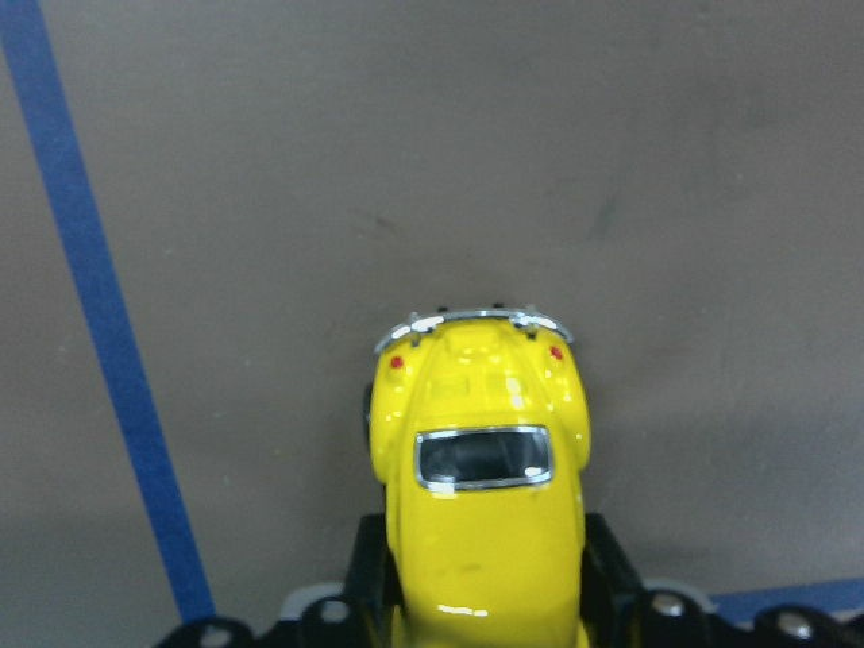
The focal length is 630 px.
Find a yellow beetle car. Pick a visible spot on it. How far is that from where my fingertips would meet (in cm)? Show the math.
Where the fingertips would meet: at (480, 550), depth: about 16.0 cm
Yellow beetle car: at (478, 412), depth: about 12.3 cm
Ahead = object depth - fingertip depth = 12.3 - 16.0 = -3.7 cm
Right of the fingertips: about -0.3 cm
Down from the fingertips: about -4.0 cm
Straight-line distance = sqrt(ahead^2 + right^2 + down^2) = sqrt((-3.7)^2 + (-0.3)^2 + (-4.0)^2) = 5.5 cm
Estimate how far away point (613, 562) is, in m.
0.129
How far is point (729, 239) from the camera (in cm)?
13.8
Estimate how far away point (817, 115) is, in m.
0.130
